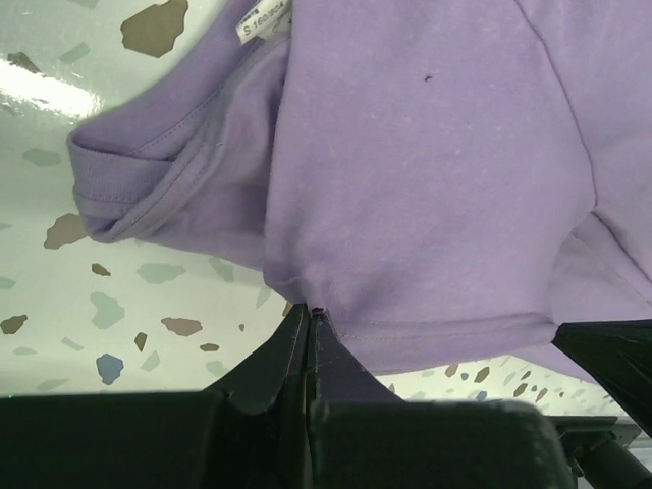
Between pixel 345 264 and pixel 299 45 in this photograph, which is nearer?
pixel 299 45

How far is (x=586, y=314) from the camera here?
0.336 meters

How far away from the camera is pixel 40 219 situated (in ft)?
0.519

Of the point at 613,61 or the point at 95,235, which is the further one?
the point at 613,61

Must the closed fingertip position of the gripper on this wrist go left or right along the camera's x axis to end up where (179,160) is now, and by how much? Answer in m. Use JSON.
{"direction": "left", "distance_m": 0.050}

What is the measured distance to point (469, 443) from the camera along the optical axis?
0.032m

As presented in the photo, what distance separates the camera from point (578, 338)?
8.97 inches

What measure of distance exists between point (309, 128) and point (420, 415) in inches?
5.58

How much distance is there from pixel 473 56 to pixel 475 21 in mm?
13

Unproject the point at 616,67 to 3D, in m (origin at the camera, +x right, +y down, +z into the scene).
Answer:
(0.143, -0.091, 0.198)

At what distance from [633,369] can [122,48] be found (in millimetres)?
280

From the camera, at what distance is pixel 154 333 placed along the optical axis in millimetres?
204

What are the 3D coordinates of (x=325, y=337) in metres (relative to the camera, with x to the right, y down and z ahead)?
(-0.002, 0.024, 0.108)

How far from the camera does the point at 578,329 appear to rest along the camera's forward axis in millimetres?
229

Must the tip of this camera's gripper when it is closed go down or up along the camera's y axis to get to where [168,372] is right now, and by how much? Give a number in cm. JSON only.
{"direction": "down", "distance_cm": 4.5}

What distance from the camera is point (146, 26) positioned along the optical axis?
0.138m

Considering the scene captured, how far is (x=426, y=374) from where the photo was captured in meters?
0.309

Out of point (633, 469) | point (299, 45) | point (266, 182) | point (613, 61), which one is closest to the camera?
point (299, 45)

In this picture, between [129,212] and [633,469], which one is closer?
[129,212]

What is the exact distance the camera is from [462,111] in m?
0.181

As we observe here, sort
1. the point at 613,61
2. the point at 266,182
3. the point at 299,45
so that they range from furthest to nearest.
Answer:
the point at 613,61, the point at 266,182, the point at 299,45

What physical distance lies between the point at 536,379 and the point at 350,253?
0.296m

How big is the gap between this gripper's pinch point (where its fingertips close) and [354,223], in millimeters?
53

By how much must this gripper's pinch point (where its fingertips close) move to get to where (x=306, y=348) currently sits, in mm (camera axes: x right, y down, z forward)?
(1, 1, -48)

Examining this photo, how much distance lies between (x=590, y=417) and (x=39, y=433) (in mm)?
594

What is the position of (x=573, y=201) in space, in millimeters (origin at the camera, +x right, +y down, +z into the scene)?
(145, -28, 237)

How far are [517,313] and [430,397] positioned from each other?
0.444 feet
